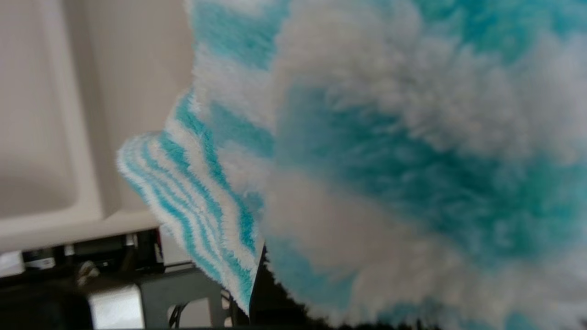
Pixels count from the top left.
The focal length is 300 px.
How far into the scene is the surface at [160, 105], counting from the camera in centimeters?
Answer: Approximately 31.6 cm.
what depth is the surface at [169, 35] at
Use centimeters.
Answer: Approximately 30.1 cm.
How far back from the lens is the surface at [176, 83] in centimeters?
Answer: Approximately 31.2 cm.
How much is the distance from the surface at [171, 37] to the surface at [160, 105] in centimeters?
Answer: Approximately 7.1 cm.
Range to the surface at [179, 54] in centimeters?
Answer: Approximately 30.7 cm.
